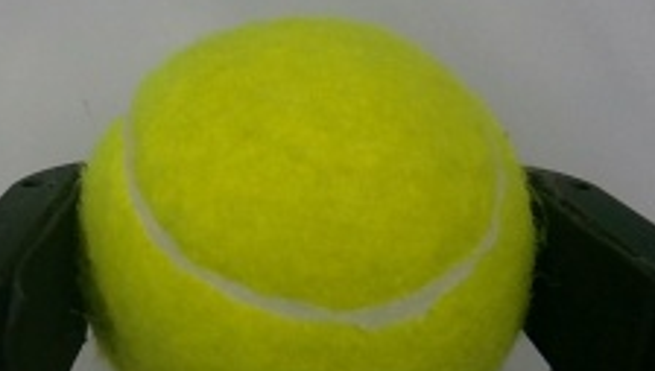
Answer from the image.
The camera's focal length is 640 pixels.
The surface at (x=478, y=27) or the surface at (x=77, y=334), which one's closer? Tell me briefly.
=> Should be the surface at (x=77, y=334).
The surface at (x=618, y=296) or the surface at (x=135, y=33), which one's closer? Tell me briefly.
=> Should be the surface at (x=618, y=296).
What's the z-distance of the surface at (x=264, y=284) from the camera? (in cm) No need to be exact. Answer in a sentence.
=> The camera is 6 centimeters from the surface at (x=264, y=284).
